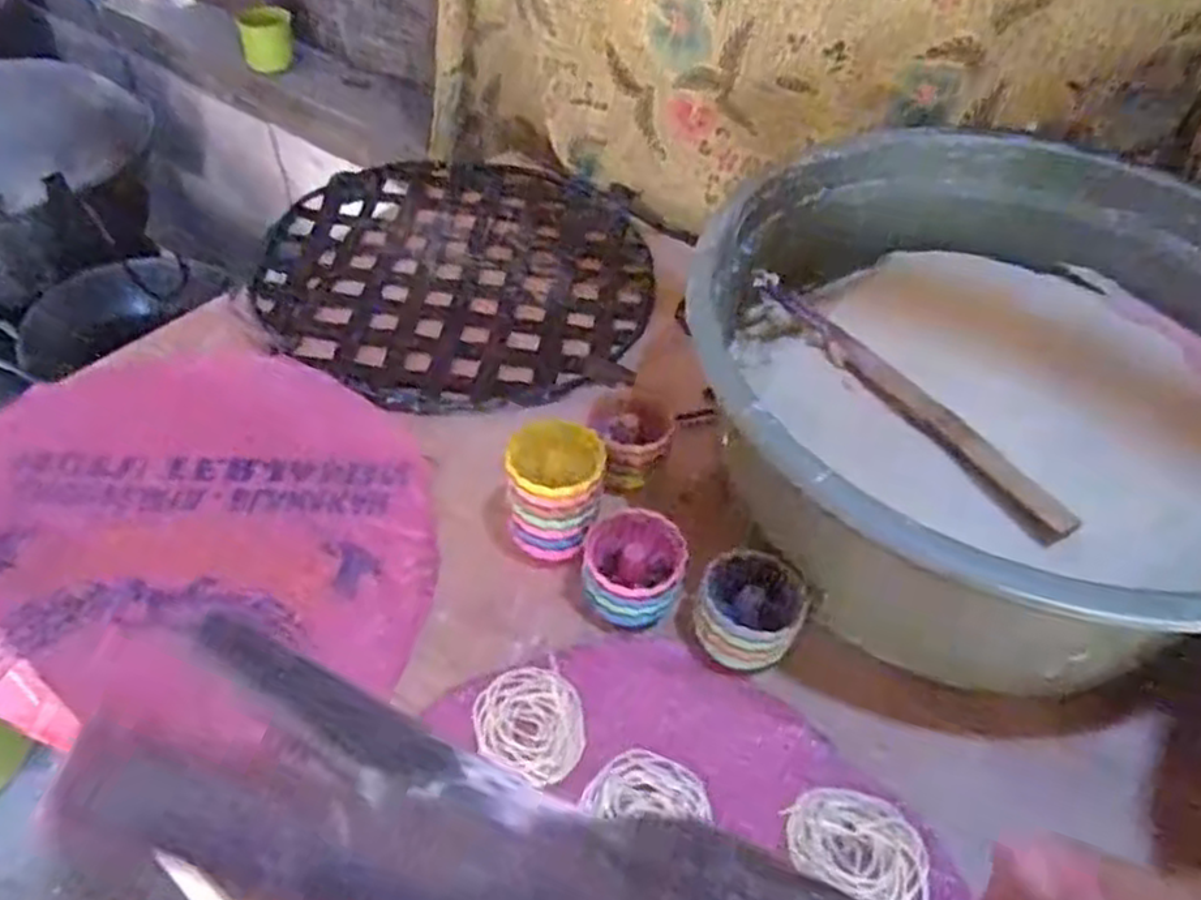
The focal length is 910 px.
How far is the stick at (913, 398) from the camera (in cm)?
56.5
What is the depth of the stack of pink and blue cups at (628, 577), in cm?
58.6
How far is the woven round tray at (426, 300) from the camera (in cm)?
83.7
